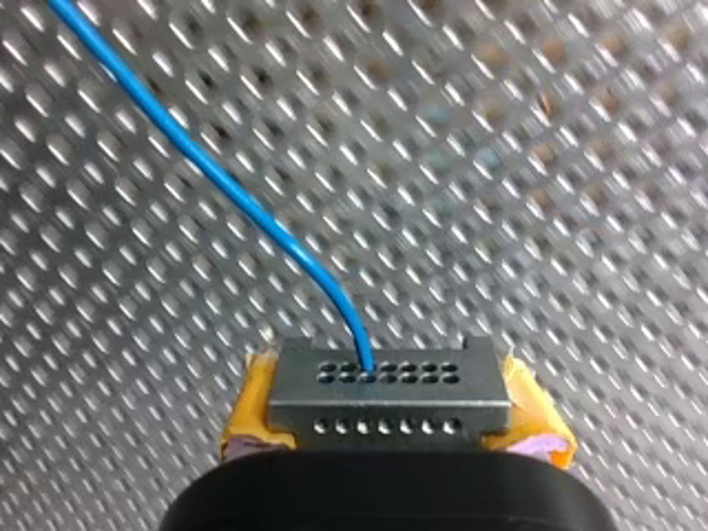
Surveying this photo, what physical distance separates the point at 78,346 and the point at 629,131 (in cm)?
25.9

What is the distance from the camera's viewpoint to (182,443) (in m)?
0.360

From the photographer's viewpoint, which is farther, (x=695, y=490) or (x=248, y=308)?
(x=695, y=490)

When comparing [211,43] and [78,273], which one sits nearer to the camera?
[211,43]

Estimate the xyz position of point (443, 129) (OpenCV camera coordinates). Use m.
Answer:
(0.032, -0.049, 0.241)

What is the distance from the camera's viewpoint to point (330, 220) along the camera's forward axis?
0.269 metres

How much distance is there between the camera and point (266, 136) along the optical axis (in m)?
0.250

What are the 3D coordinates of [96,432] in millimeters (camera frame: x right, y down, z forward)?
(-137, 89, 360)

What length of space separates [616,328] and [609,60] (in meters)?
0.121

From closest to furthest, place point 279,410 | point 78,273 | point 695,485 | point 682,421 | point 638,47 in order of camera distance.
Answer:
point 279,410 < point 638,47 < point 78,273 < point 682,421 < point 695,485

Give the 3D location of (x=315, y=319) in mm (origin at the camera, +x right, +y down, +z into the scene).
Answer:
(-17, 25, 301)

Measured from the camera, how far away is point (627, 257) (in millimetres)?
267

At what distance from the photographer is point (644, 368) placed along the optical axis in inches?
11.86

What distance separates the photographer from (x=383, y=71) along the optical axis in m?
0.231

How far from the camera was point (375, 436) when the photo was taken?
0.113 metres

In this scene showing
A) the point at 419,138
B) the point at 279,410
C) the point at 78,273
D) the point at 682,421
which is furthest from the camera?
the point at 682,421

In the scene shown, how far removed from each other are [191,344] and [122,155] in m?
0.098

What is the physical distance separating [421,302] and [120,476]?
214 millimetres

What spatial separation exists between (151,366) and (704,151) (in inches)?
10.13

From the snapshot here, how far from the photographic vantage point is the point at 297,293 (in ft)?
0.961

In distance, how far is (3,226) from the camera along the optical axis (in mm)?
283

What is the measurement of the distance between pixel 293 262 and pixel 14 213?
11.5cm

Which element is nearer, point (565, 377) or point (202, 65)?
point (202, 65)
